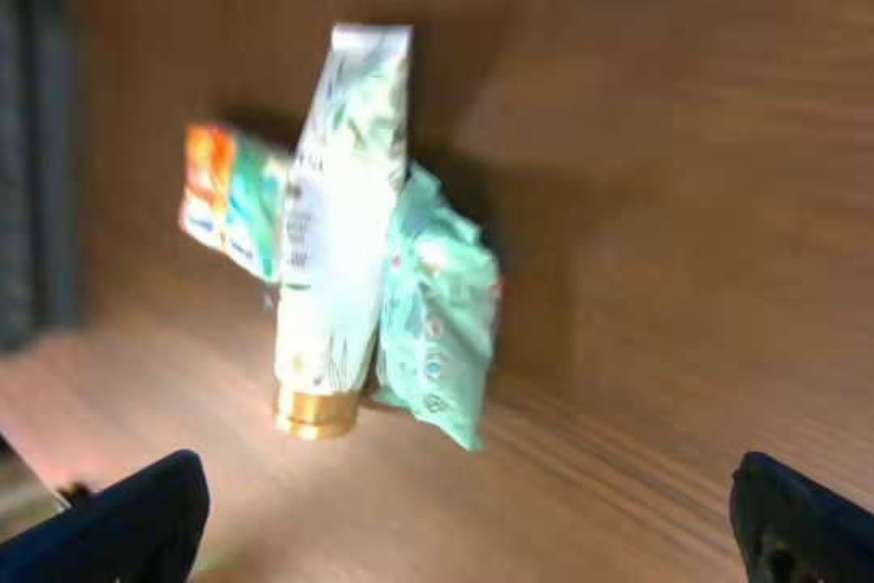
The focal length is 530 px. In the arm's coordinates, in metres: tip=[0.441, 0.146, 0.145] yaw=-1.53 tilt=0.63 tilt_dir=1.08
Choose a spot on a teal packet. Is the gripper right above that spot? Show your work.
Teal packet: pixel (442, 282)
Going straight down, the gripper lands at: (654, 336)
Offset right in the image ≈ -0.079 m
Offset up in the image ≈ 0.021 m
Image right, in the arm's axes = (cos(yaw), sin(yaw)) = (cos(-1.53), sin(-1.53)) = (0.041, -0.999)
Image up, in the arm's axes = (-sin(yaw), cos(yaw)) = (0.999, 0.041)
Move = offset right · image right + offset up · image up = -0.079 · (0.041, -0.999) + 0.021 · (0.999, 0.041) = (0.018, 0.080) m
Goal = tip + move = (0.441, 0.146) + (0.018, 0.080) = (0.459, 0.226) m
Distance to move = √(0.018² + 0.080²) = 0.082 m
Lined up (within 0.02 m)? 0.082 ≥ 0.02, so no
